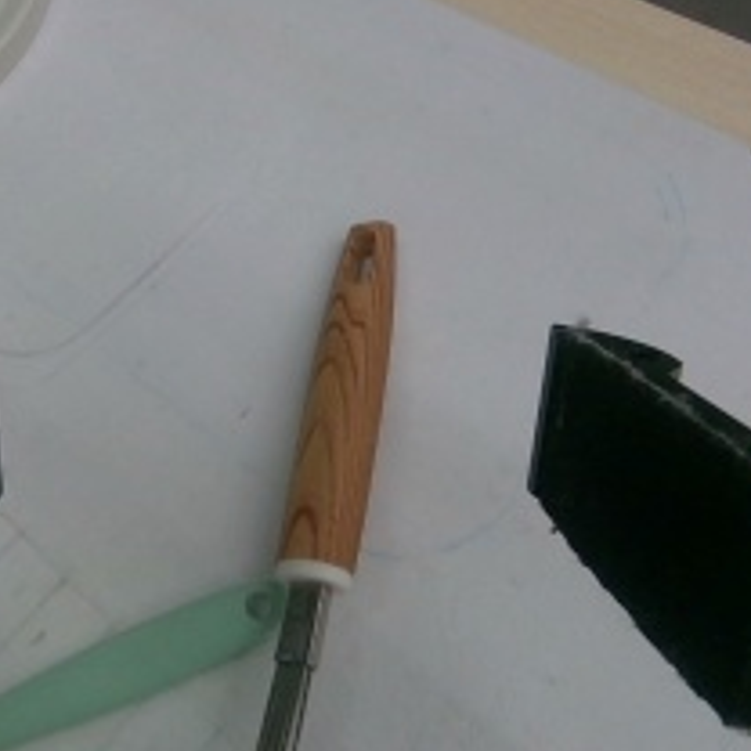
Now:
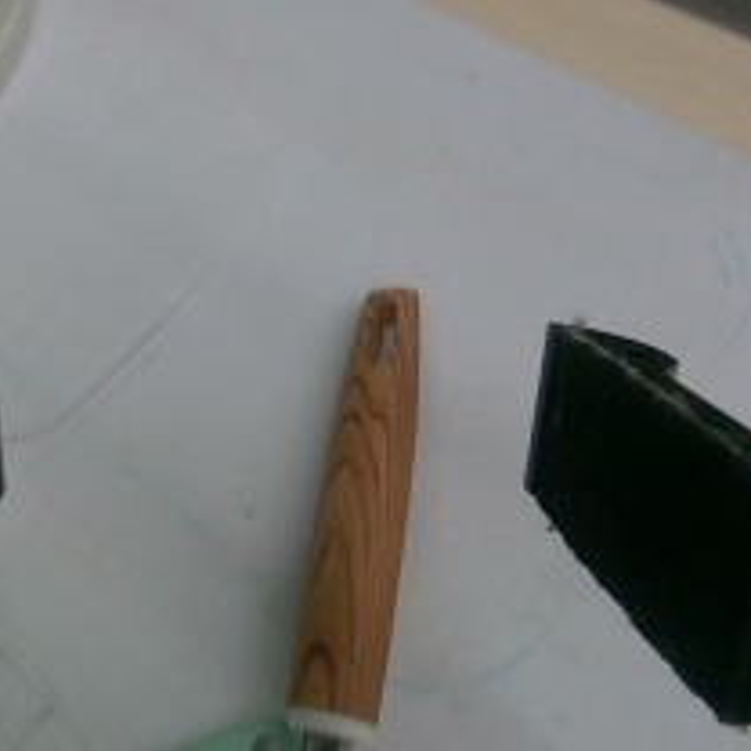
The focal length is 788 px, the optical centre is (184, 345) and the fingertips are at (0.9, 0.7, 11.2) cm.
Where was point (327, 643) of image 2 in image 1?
[311, 505]
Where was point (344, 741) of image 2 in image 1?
[325, 586]
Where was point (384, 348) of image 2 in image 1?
[364, 270]
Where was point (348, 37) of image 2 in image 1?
[336, 15]
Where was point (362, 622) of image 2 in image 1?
[342, 487]
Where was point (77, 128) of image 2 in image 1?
[90, 90]
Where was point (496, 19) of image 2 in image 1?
[471, 2]
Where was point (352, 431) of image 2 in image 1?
[334, 337]
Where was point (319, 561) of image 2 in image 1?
[305, 442]
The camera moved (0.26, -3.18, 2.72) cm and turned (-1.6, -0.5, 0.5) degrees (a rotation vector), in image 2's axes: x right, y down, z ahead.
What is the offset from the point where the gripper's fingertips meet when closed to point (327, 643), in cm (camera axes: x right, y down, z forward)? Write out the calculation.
Same point in image 1: (311, 505)
Lens distortion: small
Without the rotation = (311, 505) rotated by (1.6, 0.5, -0.5) degrees = (319, 481)
Shift in y = 481 − 643 = -162 px
Pixels from centre = 481 − 345 = 136 px
Depth = (focal length × move down − pixels from centre × move ahead) / shift = (788 × (-3.18) − 136 × 2.72) / (-162) = (-2505.84 − 369.92) / (-162) = -2875.76 / (-162) = 17.8 cm
Right of the camera = (x − centre x) × depth / focal length = (327 − 184) × 17.8 / 788 = 3.2 cm
Down from the camera = (y − centre y) × depth / focal length = (643 − 345) × 17.8 / 788 = 6.7 cm
Offset = (right, down, depth) − fingertips = (3.2, 6.7, 17.8) − (0.9, 0.7, 11.2) = (2.3, 6.0, 6.6) cm
Between the fingers? no
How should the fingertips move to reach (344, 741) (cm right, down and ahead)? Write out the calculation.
Same point in image 1: (325, 586)
Lens distortion: small
Without the rotation = (325, 586) rotated by (1.6, 0.5, -0.5) degrees = (333, 561)
Shift in y = 561 − 741 = -180 px
Pixels from centre = 561 − 345 = 216 px
Depth = (focal length × move down − pixels from centre × move ahead) / shift = (788 × (-3.18) − 216 × 2.72) / (-180) = (-2505.84 − 587.52) / (-180) = -3093.36 / (-180) = 17.2 cm
Right of the camera = (x − centre x) × depth / focal length = (344 − 184) × 17.2 / 788 = 3.5 cm
Down from the camera = (y − centre y) × depth / focal length = (741 − 345) × 17.2 / 788 = 8.6 cm
Offset = (right, down, depth) − fingertips = (3.5, 8.6, 17.2) − (0.9, 0.7, 11.2) = (2.6, 7.9, 6.0) cm
Between the fingers? no
